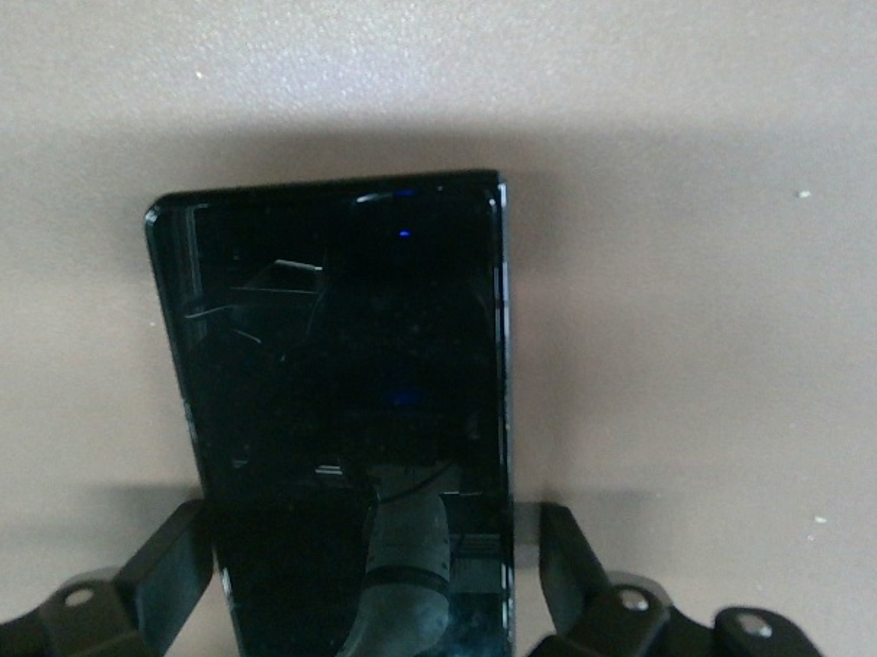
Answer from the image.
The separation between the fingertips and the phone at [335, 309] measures 0.082 m.
